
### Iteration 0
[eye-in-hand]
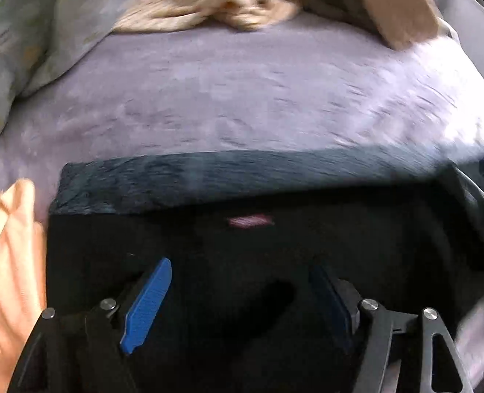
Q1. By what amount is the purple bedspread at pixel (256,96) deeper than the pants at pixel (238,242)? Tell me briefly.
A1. About 6.4 centimeters.

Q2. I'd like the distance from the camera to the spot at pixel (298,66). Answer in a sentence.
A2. It's about 22.8 centimeters away.


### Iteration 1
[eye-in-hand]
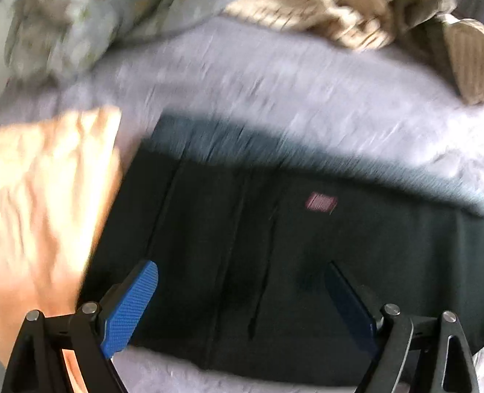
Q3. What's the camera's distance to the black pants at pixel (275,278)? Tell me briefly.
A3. Roughly 13.3 centimeters.

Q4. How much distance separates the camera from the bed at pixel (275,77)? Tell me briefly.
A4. Roughly 22.3 centimeters from the viewpoint.


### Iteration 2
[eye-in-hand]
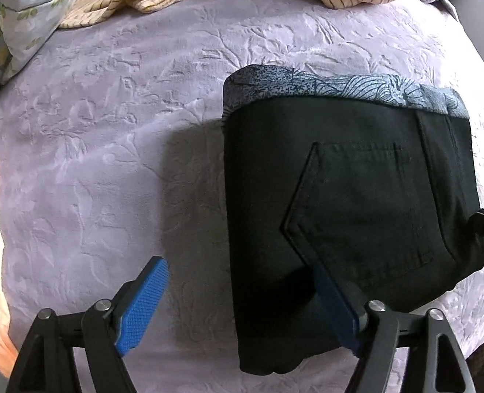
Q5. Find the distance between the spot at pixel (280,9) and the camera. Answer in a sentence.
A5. I'd estimate 24.7 centimeters.

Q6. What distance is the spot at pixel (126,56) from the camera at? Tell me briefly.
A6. Roughly 21.5 centimeters.

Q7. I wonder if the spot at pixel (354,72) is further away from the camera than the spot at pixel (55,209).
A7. yes

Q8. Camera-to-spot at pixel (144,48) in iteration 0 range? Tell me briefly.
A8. 22.6 centimeters, roughly.

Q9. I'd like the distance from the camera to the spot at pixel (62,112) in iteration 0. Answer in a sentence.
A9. It's about 19.1 centimeters away.

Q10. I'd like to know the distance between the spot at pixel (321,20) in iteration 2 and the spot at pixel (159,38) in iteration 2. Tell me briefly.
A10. approx 22.9 centimeters

